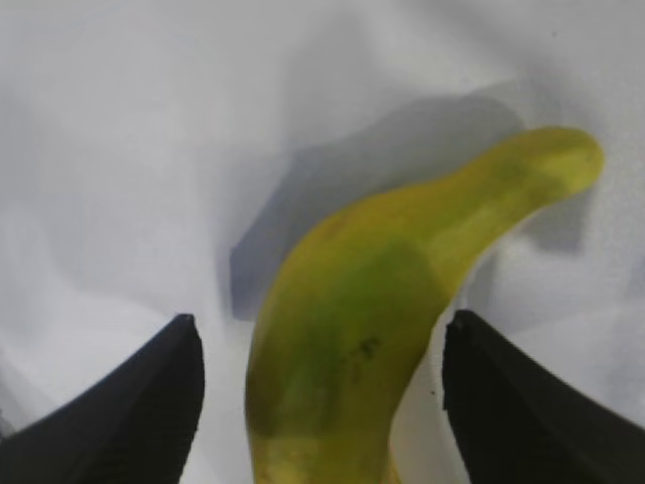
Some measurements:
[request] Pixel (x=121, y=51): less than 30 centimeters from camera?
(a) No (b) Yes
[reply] b
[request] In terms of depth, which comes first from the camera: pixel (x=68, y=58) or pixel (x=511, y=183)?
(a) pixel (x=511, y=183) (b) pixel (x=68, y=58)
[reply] a
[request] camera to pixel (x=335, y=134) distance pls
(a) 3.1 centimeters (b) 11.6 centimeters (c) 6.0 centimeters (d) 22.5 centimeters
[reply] b
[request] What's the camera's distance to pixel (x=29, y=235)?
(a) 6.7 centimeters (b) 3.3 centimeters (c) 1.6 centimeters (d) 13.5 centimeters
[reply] d
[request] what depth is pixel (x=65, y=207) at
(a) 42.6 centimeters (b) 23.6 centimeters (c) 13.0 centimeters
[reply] c
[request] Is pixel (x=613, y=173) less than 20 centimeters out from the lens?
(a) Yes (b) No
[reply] a
